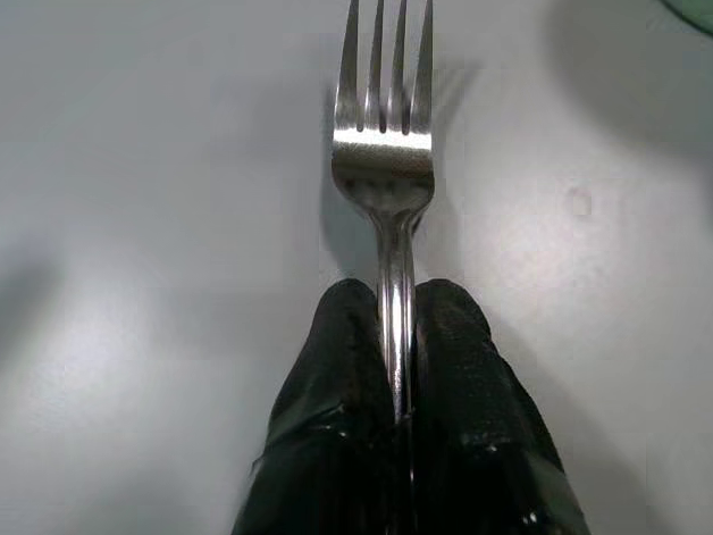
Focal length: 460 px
How far back from the lens is the silver fork located at [384, 168]?
a. 105 mm
b. 59 mm
a
Of the two, point [461, 317] and point [503, 322], which one is farther back?
a. point [461, 317]
b. point [503, 322]
b
what depth is point [393, 83] at
a. 39 mm
b. 110 mm
c. 184 mm
d. 66 mm
b
Find the real distance, not the image one, between point [393, 83] and the silver fork located at [384, 168].
a. 22 mm
b. 94 mm
c. 46 mm
a
Out of point [167, 183] and point [614, 461], which one is the farther away?
a. point [614, 461]
b. point [167, 183]
b
Estimate the distance between the camera and point [383, 315].
a. 87 mm
b. 187 mm
a
Measure the straight-line distance from point [614, 461] to point [383, 315].
a. 112 mm
b. 220 mm
c. 57 mm
c
what is distance of point [409, 350] to the camera
a. 38 mm
b. 17 mm
c. 83 mm
d. 8 mm
c
